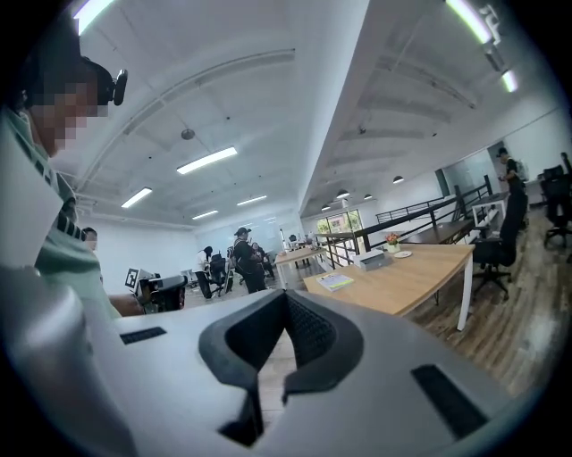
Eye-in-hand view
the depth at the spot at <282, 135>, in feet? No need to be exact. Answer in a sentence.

The distance between the lens and the spot at <282, 135> is 10 feet.

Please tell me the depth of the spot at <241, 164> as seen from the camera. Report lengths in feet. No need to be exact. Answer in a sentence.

Relative to the camera, the spot at <241, 164> sits at a depth of 13 feet.

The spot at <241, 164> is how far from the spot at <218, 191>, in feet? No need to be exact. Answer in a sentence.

A straight line from the spot at <218, 191> to the spot at <241, 164> would be 6 feet long.

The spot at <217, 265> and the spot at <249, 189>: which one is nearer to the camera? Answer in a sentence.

For the spot at <217, 265> versus the spot at <249, 189>, closer to the camera is the spot at <217, 265>.

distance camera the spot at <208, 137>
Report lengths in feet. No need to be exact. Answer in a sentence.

Seen from the camera, the spot at <208, 137> lies at a depth of 8 feet.

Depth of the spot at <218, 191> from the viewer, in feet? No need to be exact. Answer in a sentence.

Looking through the camera, the spot at <218, 191> is about 17 feet away.

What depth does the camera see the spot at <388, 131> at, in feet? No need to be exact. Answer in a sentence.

The estimated depth of the spot at <388, 131> from the camera is 11 feet.

